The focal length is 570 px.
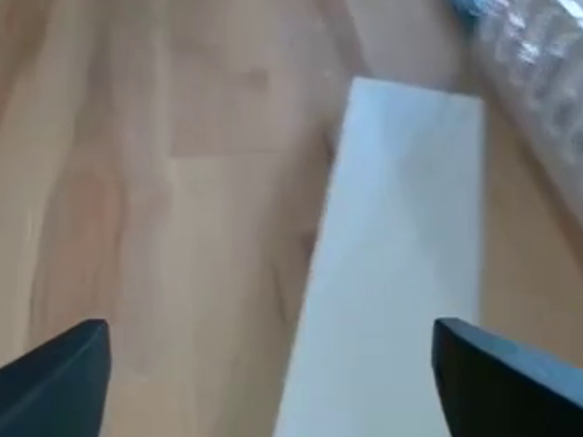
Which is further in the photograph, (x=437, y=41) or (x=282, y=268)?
(x=437, y=41)

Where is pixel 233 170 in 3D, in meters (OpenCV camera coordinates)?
(-0.023, -0.018, 0.219)

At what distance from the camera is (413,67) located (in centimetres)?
26.3

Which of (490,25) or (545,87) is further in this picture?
(490,25)

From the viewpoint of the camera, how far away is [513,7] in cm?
23.5

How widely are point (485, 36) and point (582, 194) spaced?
8.5 cm

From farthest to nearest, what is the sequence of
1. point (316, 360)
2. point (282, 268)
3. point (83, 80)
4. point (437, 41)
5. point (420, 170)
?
point (437, 41)
point (83, 80)
point (420, 170)
point (282, 268)
point (316, 360)

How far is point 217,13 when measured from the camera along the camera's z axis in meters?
0.287

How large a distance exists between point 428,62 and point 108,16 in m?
0.156

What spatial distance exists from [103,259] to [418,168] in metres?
0.121

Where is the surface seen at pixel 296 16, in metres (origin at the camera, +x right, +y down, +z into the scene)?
(0.001, -0.098, 0.286)

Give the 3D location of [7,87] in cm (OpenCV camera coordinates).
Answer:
(-12.7, -5.9, 24.7)

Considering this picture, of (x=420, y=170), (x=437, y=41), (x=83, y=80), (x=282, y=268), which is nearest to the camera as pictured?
(x=282, y=268)

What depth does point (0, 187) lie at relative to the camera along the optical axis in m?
0.208

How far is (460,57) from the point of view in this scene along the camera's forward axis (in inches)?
10.60

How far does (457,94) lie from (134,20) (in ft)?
0.514

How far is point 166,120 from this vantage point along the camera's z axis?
23.5 cm

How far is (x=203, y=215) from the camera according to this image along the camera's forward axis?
204 mm

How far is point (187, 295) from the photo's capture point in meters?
0.182

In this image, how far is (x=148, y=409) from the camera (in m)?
0.157

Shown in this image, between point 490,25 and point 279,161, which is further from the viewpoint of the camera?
point 490,25

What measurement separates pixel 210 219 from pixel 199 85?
0.076 m

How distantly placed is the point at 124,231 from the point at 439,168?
0.390 feet
